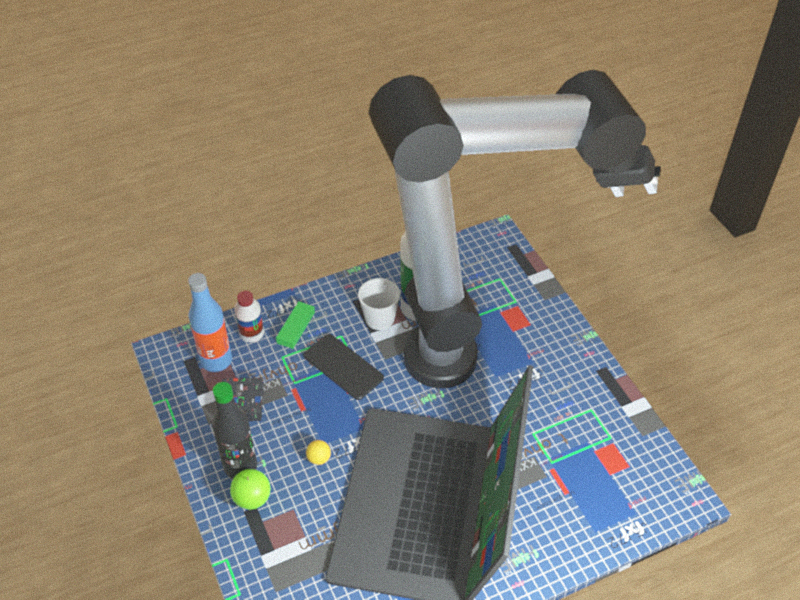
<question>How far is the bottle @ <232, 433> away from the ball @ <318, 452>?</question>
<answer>0.17m.</answer>
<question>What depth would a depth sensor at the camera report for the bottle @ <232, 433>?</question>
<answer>1.64m.</answer>
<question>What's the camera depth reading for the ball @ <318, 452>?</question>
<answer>1.73m.</answer>
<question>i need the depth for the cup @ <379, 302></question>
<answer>1.98m.</answer>
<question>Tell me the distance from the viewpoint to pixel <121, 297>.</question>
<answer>3.10m.</answer>
